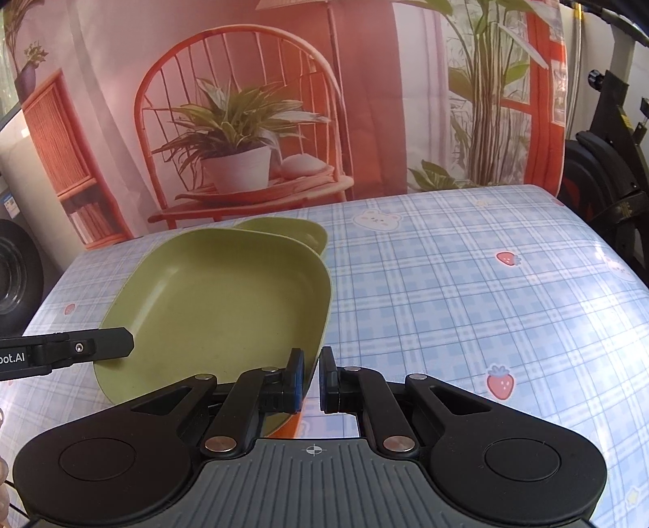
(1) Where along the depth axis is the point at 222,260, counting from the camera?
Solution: Approx. 7.8 inches
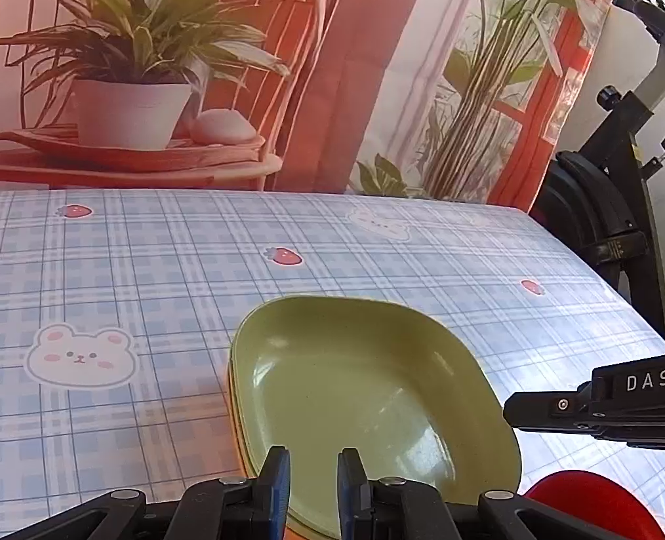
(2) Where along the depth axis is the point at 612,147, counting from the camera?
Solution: Approx. 33.0 inches
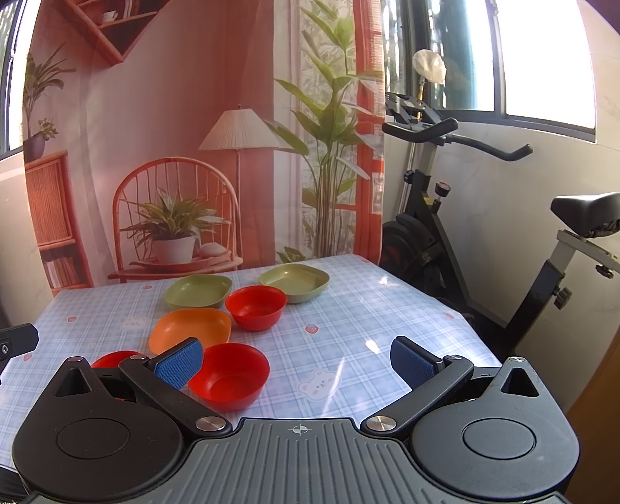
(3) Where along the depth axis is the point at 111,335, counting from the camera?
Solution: Approx. 19.7 inches
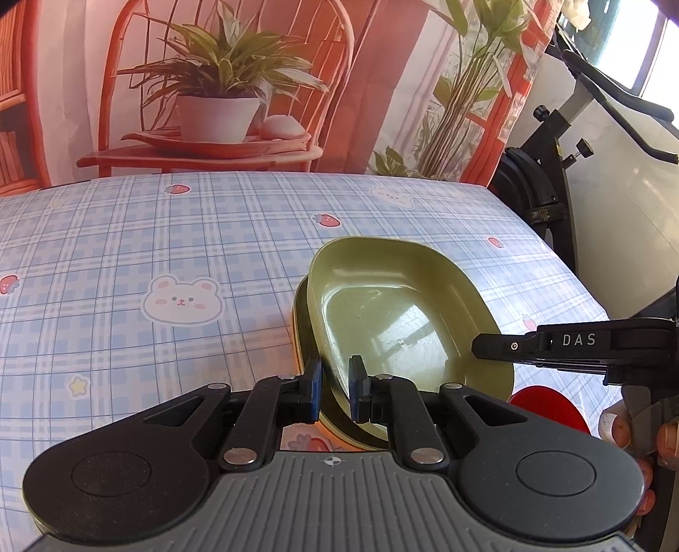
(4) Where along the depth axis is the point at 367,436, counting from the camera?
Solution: Approx. 5.7 inches
